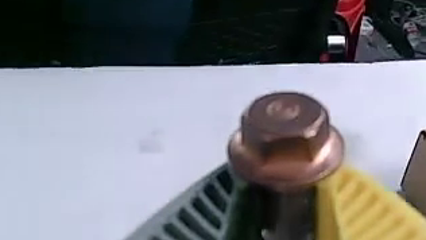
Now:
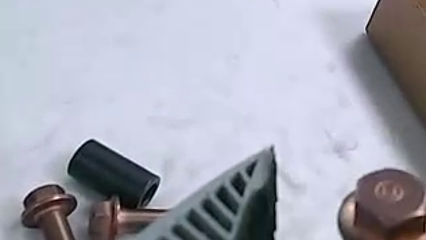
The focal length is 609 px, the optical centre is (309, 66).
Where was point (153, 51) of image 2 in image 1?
hidden
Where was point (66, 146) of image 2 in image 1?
out of view
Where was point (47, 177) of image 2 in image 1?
out of view
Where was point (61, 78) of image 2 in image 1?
out of view
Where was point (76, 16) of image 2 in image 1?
[140, 193]
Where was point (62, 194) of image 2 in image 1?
out of view
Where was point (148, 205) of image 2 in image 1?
out of view
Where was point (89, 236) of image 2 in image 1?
out of view
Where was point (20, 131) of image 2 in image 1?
out of view
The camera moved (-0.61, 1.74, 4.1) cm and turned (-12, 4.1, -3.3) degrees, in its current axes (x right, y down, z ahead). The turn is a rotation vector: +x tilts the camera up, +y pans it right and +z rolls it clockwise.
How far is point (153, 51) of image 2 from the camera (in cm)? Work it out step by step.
In image 1: hidden, so can't triangulate
Depth by eye ≈ 30.4 cm
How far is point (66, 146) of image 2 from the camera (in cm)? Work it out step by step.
In image 1: out of view, so can't triangulate
Depth by eye ≈ 25.5 cm
